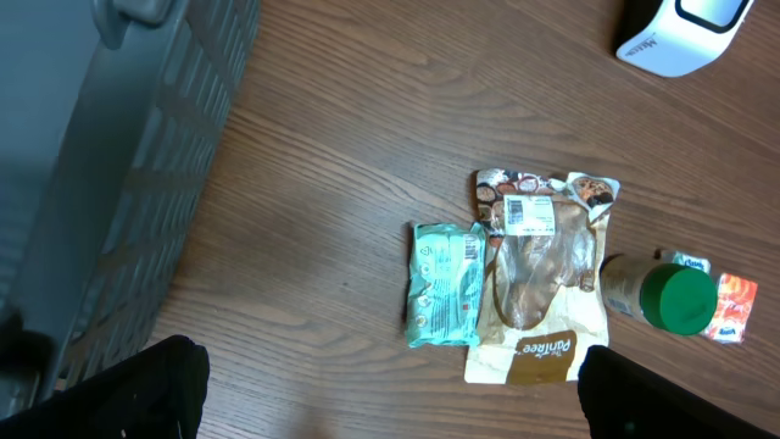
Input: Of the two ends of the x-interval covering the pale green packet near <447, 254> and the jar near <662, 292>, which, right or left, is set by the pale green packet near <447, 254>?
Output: left
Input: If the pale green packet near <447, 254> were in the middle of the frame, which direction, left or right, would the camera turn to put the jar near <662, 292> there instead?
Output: right
